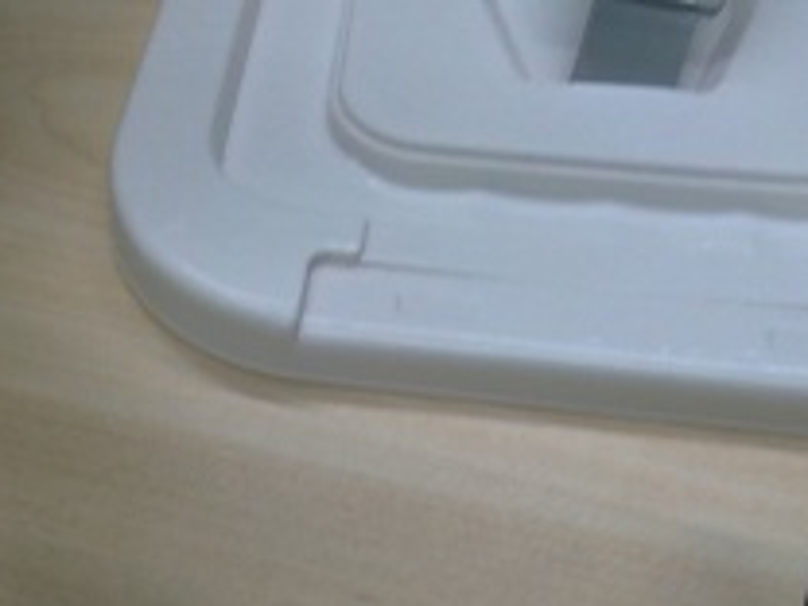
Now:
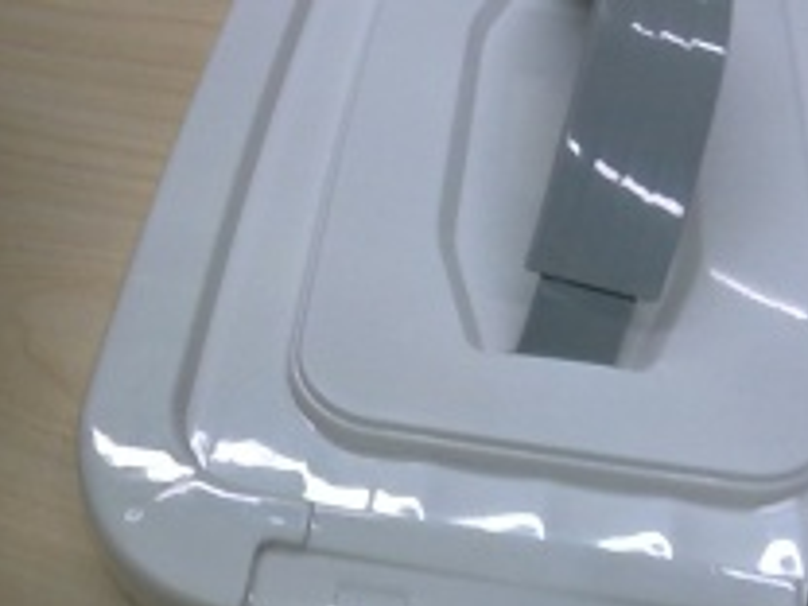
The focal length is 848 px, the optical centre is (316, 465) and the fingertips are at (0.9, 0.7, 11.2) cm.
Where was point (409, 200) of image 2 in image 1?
out of view
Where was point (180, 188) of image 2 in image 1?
out of view
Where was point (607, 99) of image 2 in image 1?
out of view
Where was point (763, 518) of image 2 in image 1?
out of view
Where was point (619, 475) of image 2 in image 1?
[687, 190]
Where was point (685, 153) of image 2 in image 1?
out of view
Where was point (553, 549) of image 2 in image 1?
[623, 260]
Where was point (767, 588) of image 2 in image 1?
out of view
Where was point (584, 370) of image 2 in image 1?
[643, 95]
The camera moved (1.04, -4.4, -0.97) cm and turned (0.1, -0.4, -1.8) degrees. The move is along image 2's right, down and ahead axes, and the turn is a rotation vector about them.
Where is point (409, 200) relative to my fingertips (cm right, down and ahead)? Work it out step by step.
Match in image 1: out of view, so can't triangulate
Depth by eye: about 17.9 cm
Right of the camera = (x - centre x) * depth / focal length = (409 - 316) * 17.9 / 848 = 2.0 cm
Down from the camera = (y - centre y) * depth / focal length = (200 - 465) * 17.9 / 848 = -5.6 cm
Offset = (right, down, depth) - fingertips = (2.0, -5.6, 17.9) - (0.9, 0.7, 11.2) = (1.1, -6.3, 6.7) cm
Between the fingers? no
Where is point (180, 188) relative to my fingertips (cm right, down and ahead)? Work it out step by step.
Match in image 1: out of view, so can't triangulate
Depth by eye: about 18.1 cm
Right of the camera = (x - centre x) * depth / focal length = (180 - 316) * 18.1 / 848 = -2.9 cm
Down from the camera = (y - centre y) * depth / focal length = (188 - 465) * 18.1 / 848 = -5.9 cm
Offset = (right, down, depth) - fingertips = (-2.9, -5.9, 18.1) - (0.9, 0.7, 11.2) = (-3.8, -6.6, 6.9) cm
Between the fingers? no
